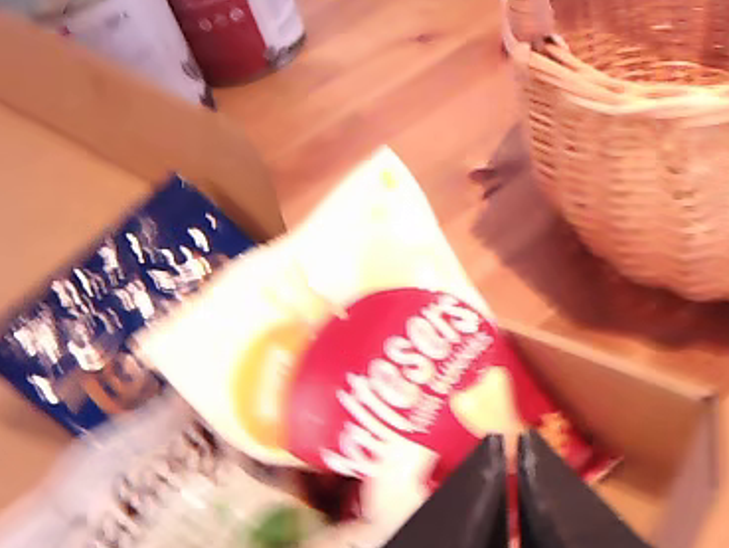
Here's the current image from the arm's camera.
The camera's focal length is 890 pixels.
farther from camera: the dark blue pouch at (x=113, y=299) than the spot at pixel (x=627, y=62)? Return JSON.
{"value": false}

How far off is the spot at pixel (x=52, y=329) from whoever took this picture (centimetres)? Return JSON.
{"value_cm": 36.1}

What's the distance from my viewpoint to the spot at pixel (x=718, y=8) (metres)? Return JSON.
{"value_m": 0.484}

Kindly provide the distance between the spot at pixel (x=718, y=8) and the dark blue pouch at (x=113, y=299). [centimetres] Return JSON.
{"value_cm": 35.6}

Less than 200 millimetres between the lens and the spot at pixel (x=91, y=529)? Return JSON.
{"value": false}

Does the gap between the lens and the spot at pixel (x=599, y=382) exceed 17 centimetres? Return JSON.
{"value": true}

